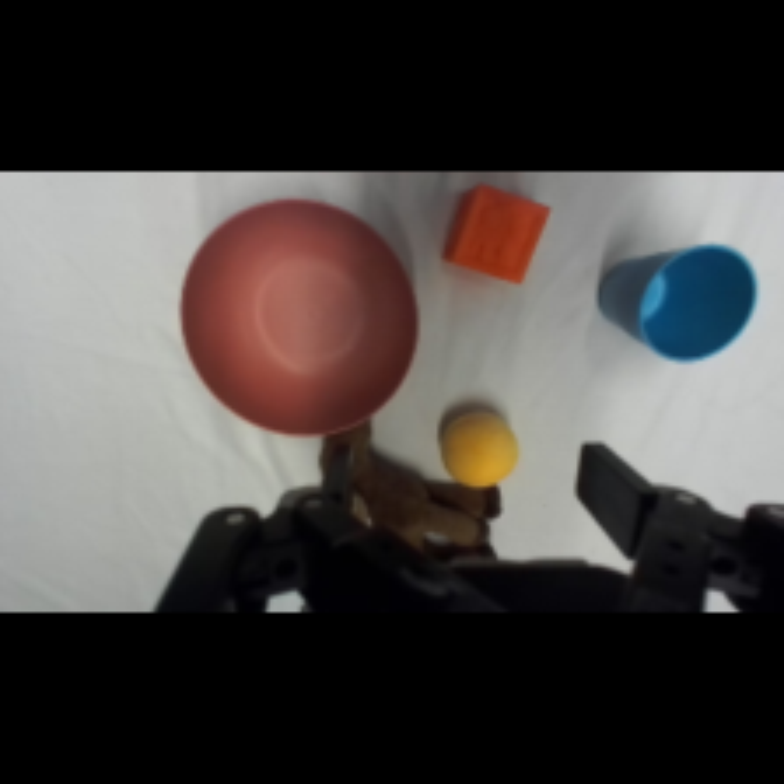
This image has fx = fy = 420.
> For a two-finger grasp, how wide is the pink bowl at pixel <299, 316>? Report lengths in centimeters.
Approximately 18cm.
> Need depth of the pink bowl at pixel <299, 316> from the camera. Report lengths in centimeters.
37cm from the camera.
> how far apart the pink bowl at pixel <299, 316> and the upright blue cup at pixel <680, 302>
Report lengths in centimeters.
32cm or so.
